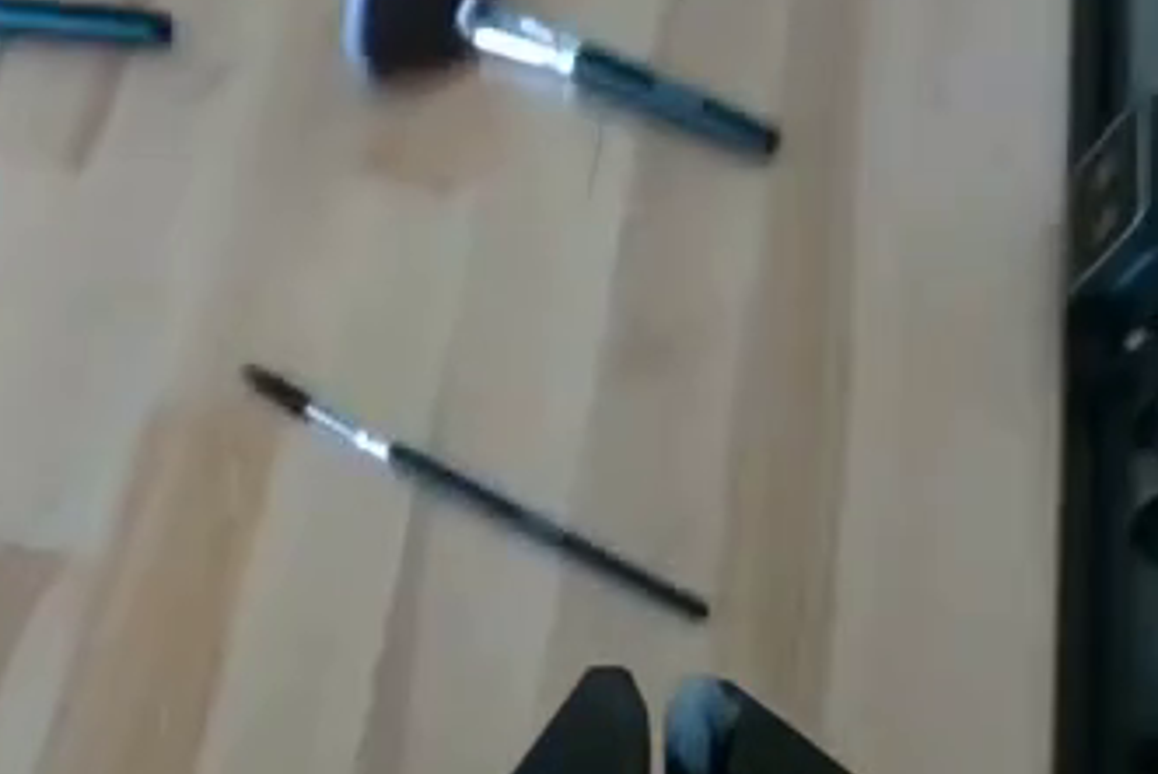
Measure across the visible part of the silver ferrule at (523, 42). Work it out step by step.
Physical size: about 4.3 cm
Edges: (460, 12), (574, 66)
Size in the image = sqrt((574 - 460)^2 + (66 - 12)^2) = 126 px
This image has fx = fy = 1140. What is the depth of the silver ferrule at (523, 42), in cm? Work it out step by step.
Distance = focal length * physical size / size in the image = 1140 * 4.3 / 126 = 38.9 cm
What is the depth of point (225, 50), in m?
0.383
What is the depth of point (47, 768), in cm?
30.6
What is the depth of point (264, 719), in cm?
30.9
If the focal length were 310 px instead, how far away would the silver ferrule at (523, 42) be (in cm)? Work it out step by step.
Distance = focal length * physical size / size in the image = 310 * 4.3 / 126 = 10.6 cm
